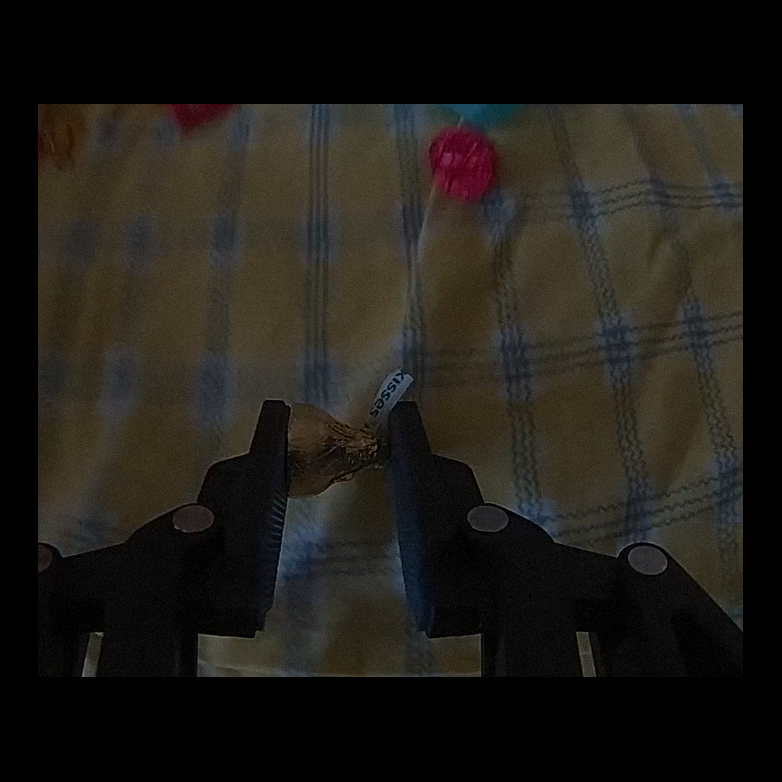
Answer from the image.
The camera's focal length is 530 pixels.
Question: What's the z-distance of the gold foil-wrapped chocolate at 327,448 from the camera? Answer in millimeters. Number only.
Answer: 124

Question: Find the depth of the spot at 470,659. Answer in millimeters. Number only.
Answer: 125

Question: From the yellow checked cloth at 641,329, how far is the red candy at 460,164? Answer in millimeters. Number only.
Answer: 73

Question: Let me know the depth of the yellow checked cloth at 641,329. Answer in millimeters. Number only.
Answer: 143

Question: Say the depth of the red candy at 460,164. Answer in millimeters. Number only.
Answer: 149

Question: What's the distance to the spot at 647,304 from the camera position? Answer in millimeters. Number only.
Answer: 145

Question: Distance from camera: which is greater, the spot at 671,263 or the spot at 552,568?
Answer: spot at 671,263

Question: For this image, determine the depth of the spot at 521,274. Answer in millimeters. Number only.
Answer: 150

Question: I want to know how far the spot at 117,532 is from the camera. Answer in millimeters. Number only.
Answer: 135

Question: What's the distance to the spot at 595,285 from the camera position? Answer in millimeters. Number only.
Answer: 147

